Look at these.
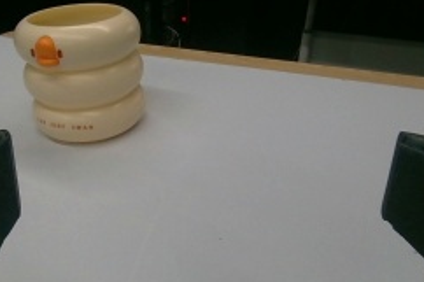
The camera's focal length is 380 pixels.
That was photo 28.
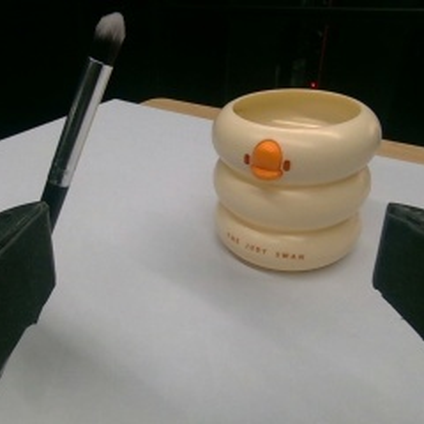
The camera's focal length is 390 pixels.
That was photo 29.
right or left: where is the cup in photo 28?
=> left
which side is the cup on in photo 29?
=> right
